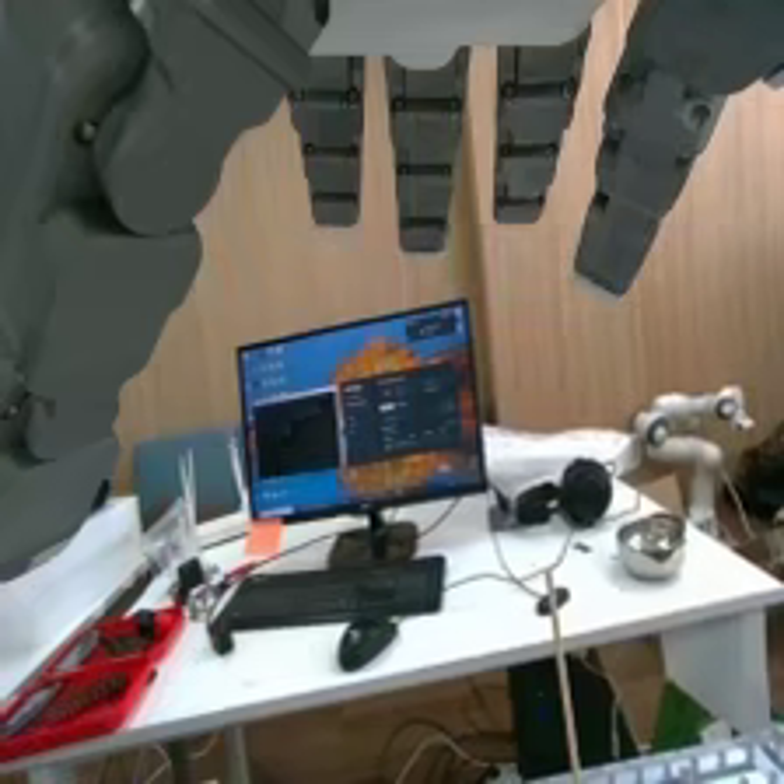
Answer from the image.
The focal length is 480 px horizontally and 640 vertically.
Along the camera's viewing axis, the monitor is 1093 mm out.
To grasp the metal bowl, the gripper must open about 103 mm.
As the crow flies, the monitor at (362,418) to the metal bowl at (649,547) is 601 mm.
